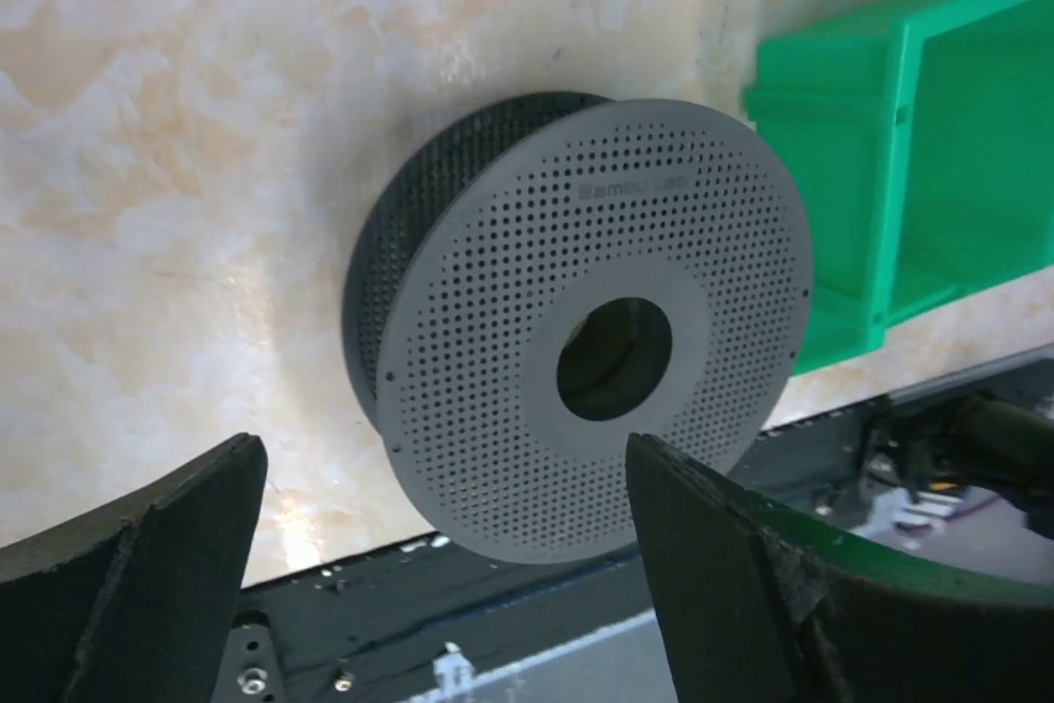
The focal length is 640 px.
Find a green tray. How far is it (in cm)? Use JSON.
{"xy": [901, 95], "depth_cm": 23.5}
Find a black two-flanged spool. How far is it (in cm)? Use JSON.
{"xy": [581, 274], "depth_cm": 23.3}
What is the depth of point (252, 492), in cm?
13.9
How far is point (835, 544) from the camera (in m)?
0.078
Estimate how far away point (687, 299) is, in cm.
25.6
